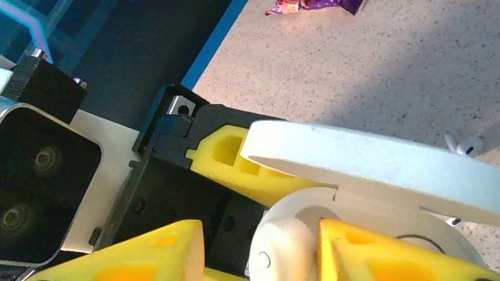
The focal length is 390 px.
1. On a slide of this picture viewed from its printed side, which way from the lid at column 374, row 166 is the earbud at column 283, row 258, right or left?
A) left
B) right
A) left
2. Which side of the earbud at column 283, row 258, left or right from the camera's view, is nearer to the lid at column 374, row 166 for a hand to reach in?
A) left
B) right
B) right
